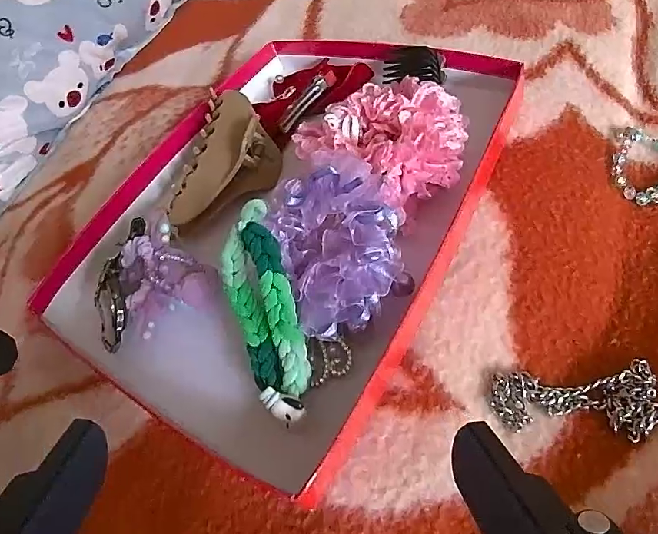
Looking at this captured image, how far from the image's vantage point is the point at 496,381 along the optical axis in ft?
0.642

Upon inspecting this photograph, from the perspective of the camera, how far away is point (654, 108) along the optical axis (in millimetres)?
275

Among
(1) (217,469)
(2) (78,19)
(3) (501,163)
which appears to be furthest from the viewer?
(2) (78,19)

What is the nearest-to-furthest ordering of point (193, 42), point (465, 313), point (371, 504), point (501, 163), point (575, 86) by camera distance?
1. point (371, 504)
2. point (465, 313)
3. point (501, 163)
4. point (575, 86)
5. point (193, 42)

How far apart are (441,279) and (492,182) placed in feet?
0.253

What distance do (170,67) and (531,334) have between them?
431 mm

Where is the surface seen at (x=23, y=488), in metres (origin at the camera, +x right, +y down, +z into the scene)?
(-0.058, 0.042, 0.070)

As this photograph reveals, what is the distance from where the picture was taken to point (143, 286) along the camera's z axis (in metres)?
0.237

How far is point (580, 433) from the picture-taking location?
0.175 metres

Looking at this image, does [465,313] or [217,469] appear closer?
[217,469]

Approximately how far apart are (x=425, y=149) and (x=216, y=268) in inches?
5.18

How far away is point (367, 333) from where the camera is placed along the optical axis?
0.208 m

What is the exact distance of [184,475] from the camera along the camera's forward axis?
19.4cm

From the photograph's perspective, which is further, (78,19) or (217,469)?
(78,19)

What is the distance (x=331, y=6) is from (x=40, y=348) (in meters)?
0.398

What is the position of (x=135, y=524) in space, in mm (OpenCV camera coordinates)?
(-85, 116, 177)

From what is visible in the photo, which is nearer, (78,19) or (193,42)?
(78,19)

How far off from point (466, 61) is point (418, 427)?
9.45 inches

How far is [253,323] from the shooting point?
19.9 cm

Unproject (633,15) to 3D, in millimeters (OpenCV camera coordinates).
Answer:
(275, -223, 311)

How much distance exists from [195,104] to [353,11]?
17.5cm

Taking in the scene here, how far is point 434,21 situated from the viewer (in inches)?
14.31

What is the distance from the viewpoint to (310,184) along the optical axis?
0.208 metres
